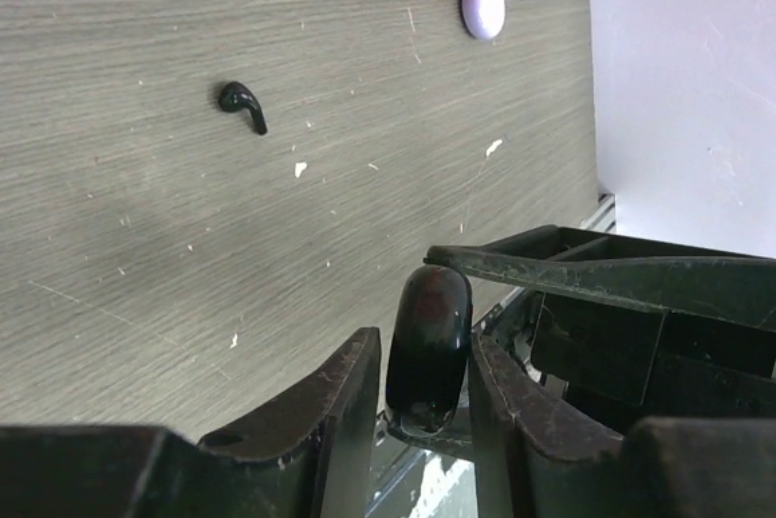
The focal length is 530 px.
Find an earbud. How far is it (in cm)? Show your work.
Location: (236, 97)
Opposite edges: (221, 89), (263, 117)
Apparent size = sqrt((263 - 221)**2 + (117 - 89)**2) = 50 px
Actual size ~ 2.4 cm
Distance from the camera = focal length * actual size / apparent size = 530 * 2.4 / 50 = 25.4 cm
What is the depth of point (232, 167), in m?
0.275
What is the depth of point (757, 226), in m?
0.681
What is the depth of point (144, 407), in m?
0.250
